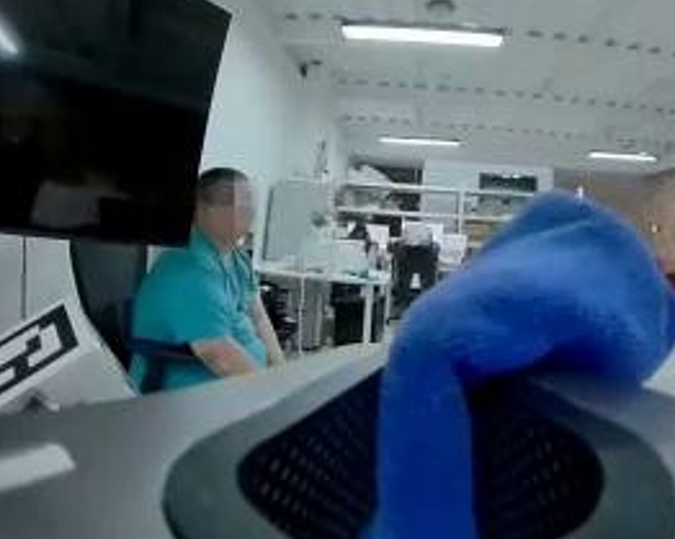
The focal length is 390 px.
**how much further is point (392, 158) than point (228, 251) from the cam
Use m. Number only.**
3.19

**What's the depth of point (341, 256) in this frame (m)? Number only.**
2.98

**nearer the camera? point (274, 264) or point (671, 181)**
point (274, 264)

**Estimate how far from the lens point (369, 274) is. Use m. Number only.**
2.96

